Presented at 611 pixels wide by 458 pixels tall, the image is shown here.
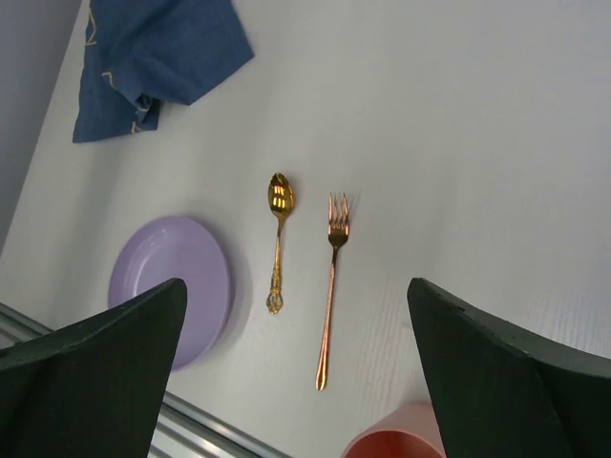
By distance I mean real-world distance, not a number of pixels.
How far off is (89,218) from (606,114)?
675mm

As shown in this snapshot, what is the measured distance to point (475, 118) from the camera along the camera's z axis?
0.380 metres

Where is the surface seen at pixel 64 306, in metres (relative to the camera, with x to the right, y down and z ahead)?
(-0.379, 0.117, 0.582)

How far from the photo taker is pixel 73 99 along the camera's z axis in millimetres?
661

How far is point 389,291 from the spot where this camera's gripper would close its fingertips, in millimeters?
261

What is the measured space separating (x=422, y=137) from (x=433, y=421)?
0.273m

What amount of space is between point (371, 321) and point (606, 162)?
26.1cm

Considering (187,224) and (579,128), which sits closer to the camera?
(579,128)

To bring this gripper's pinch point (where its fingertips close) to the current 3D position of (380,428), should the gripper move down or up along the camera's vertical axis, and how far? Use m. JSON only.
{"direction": "down", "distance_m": 0.113}

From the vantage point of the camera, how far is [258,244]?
460 millimetres

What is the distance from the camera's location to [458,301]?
0.378ft

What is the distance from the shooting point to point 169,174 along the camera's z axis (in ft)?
1.760

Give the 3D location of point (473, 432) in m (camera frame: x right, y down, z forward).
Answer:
(0.043, 0.051, 0.094)

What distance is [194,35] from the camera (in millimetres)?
562

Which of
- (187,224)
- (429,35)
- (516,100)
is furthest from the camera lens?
(187,224)

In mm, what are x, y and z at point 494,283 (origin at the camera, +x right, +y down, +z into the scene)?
(178, 49, 351)

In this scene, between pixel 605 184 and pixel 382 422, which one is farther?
pixel 605 184

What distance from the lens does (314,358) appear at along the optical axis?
1.348 ft

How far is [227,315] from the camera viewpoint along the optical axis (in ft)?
1.514

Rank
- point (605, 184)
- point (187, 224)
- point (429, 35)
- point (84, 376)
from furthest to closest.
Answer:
1. point (187, 224)
2. point (429, 35)
3. point (605, 184)
4. point (84, 376)

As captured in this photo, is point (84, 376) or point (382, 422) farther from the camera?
point (382, 422)

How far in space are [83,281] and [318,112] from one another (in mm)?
439

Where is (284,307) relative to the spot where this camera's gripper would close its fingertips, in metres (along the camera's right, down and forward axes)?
(-0.020, 0.067, 0.285)

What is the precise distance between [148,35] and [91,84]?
14.4 centimetres

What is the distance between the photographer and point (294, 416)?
1.342 ft

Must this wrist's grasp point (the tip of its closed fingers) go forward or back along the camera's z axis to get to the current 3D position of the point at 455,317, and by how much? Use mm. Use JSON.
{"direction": "back", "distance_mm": 45}

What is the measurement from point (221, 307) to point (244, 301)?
3.1cm
